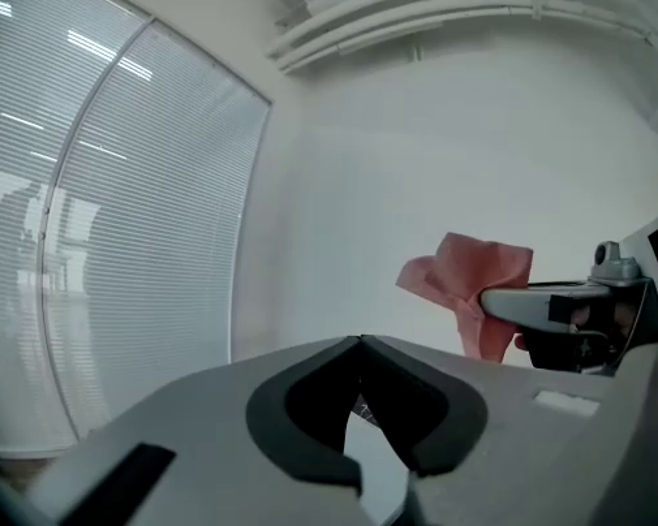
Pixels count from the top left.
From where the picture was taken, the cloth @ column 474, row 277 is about 147 mm away.
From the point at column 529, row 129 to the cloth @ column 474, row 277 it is 1209 mm.
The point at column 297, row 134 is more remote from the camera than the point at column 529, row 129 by 942 mm.
